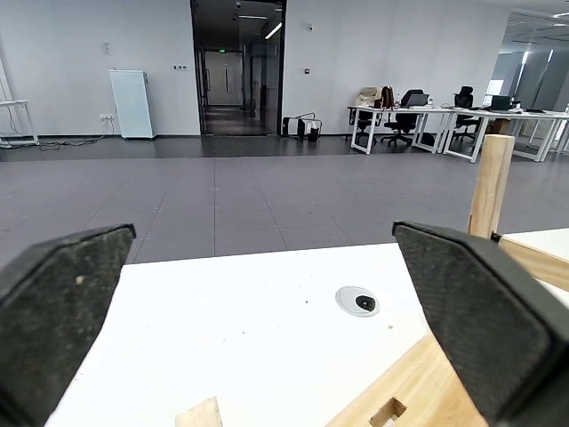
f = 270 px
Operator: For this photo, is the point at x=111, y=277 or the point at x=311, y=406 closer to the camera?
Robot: point at x=111, y=277
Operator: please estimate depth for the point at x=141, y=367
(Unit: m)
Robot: 0.289
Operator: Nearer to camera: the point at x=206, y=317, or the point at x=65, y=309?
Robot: point at x=65, y=309
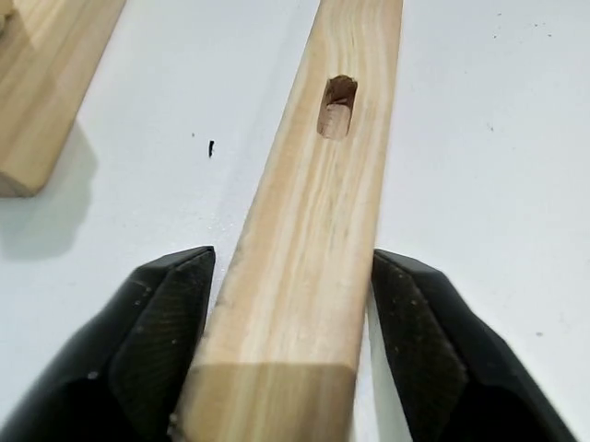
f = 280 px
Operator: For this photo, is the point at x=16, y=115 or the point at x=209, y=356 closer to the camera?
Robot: point at x=209, y=356
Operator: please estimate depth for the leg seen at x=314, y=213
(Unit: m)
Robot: 0.089
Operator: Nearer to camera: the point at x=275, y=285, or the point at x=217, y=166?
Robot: point at x=275, y=285
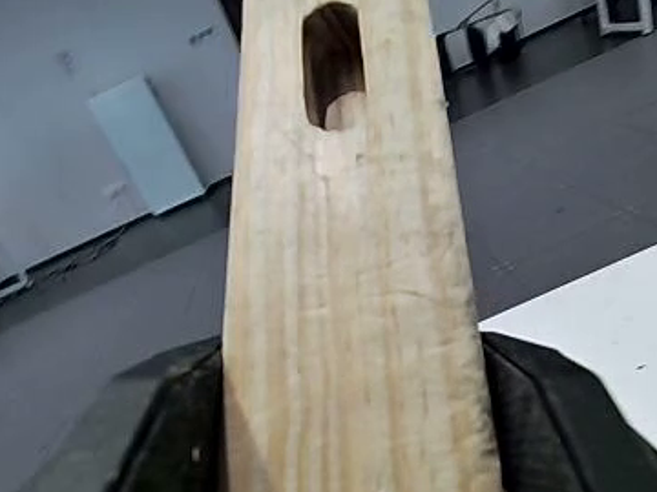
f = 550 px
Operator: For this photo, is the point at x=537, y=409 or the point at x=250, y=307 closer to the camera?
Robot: point at x=537, y=409
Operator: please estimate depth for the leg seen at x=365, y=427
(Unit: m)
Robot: 0.075
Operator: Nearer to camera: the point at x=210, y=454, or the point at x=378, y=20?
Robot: point at x=210, y=454
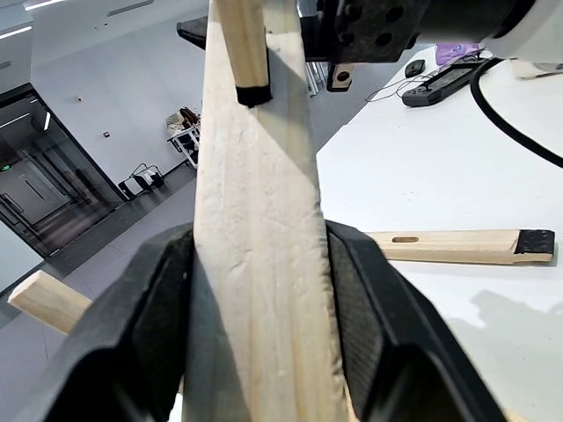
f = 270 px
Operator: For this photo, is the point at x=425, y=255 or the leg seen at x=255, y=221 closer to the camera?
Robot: leg seen at x=255, y=221
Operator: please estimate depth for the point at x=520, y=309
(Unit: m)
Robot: 0.235
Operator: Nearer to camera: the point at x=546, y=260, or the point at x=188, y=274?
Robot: point at x=188, y=274
